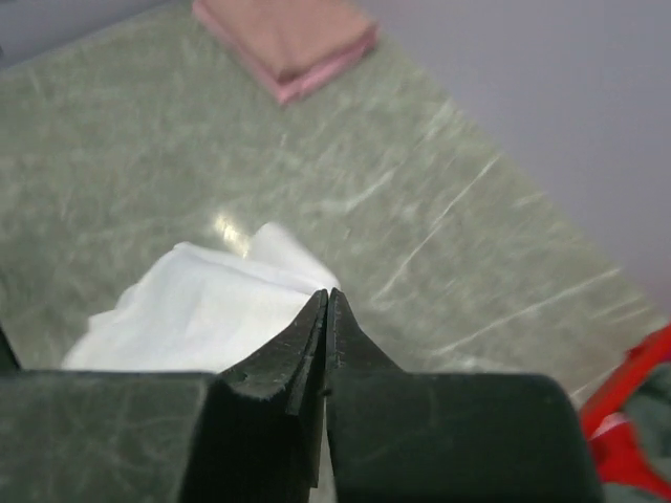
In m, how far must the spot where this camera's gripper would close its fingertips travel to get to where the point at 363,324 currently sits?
0.387

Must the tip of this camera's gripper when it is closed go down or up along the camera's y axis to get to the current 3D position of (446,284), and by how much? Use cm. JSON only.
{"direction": "down", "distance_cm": 2.9}

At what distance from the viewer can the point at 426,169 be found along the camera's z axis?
0.623 metres

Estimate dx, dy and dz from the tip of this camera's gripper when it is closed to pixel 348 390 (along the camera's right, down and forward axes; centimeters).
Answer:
(0.6, -0.7, -11.6)

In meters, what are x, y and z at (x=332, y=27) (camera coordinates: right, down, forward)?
(-0.017, -0.355, 0.655)

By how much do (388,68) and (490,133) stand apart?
0.202 m

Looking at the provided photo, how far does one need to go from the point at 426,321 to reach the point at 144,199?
41.5 cm

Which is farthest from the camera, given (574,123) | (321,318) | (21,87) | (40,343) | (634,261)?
(21,87)

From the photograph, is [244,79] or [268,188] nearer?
[268,188]

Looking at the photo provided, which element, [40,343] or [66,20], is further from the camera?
[66,20]

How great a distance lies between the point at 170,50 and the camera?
66.4cm

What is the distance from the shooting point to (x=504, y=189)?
2.043ft

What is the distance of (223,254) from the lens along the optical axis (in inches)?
21.05

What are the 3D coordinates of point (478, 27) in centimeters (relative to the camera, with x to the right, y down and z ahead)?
(18.6, -30.5, 56.2)

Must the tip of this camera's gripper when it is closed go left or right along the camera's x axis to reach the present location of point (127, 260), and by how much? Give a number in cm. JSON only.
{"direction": "left", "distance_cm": 27.4}

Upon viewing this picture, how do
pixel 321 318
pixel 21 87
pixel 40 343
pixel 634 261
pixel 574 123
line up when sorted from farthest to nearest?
pixel 21 87 > pixel 634 261 > pixel 574 123 > pixel 40 343 > pixel 321 318

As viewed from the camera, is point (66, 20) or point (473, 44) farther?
point (66, 20)

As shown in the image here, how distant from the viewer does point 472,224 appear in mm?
595

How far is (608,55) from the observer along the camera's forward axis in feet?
1.469

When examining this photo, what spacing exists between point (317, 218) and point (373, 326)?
0.549ft

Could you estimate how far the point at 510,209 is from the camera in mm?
611

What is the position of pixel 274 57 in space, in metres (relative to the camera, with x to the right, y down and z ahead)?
(-0.104, -0.289, 0.617)

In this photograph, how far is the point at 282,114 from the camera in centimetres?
63.6

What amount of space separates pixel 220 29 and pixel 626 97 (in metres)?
0.585

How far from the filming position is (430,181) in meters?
0.616

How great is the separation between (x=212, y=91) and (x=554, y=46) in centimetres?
48.2

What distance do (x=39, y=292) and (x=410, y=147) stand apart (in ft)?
1.772
